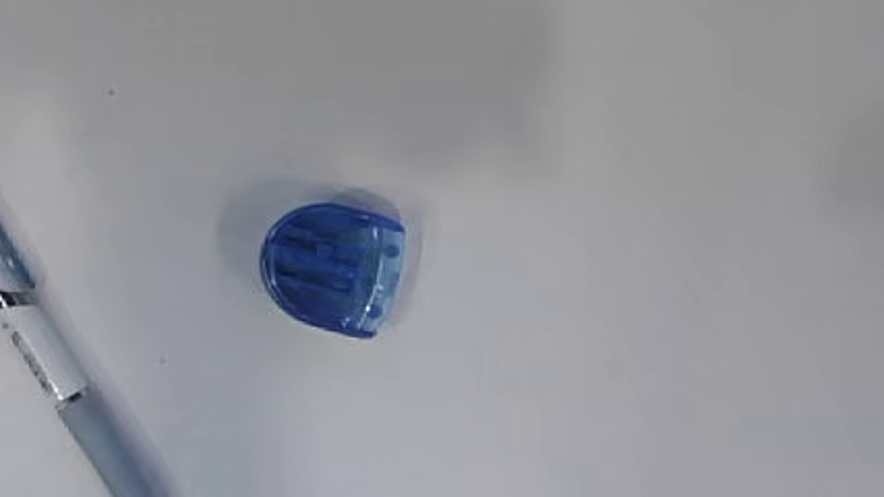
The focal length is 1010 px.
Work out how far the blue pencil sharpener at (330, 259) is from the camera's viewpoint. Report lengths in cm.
~29.7 cm.
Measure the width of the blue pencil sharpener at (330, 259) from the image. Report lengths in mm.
~41 mm.
